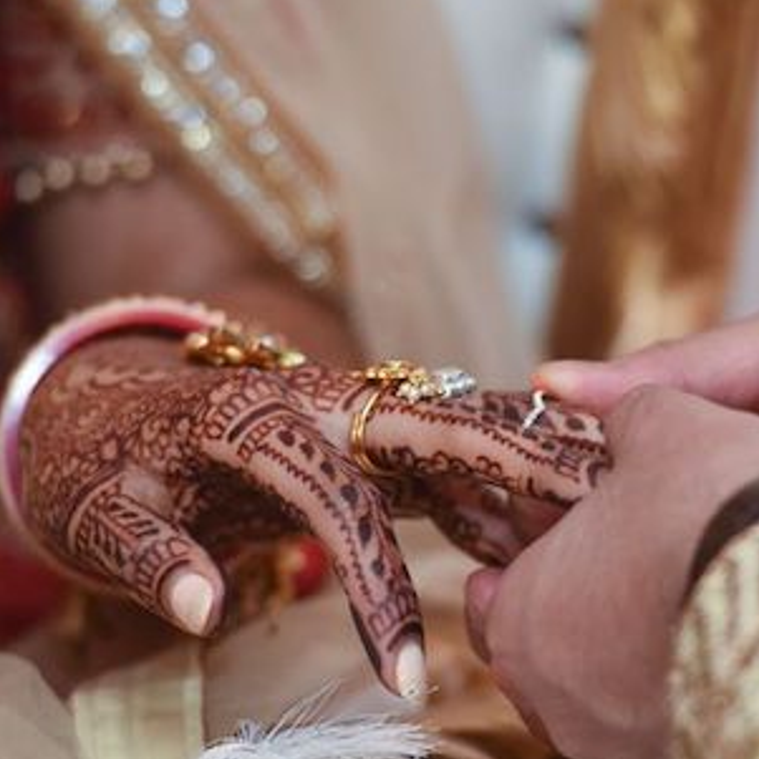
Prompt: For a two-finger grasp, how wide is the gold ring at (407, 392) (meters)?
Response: 0.026 meters

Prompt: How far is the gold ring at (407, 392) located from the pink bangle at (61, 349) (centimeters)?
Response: 11.8 centimeters

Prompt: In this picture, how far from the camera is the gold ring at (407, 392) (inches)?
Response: 29.7 inches

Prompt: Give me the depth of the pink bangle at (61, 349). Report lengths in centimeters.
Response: 82.5 centimeters

